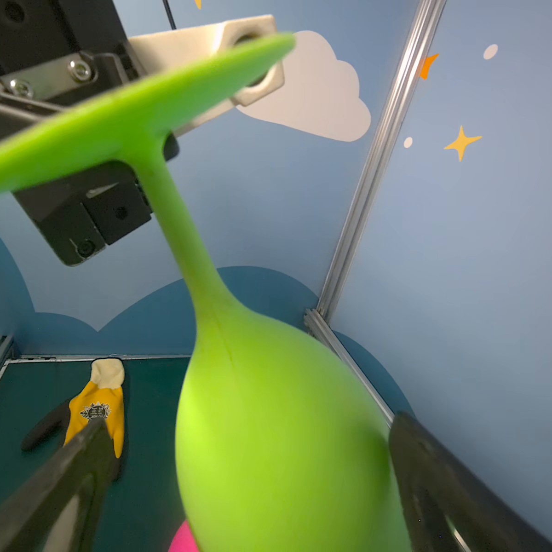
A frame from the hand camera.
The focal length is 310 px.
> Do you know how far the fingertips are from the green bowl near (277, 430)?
0.017 meters
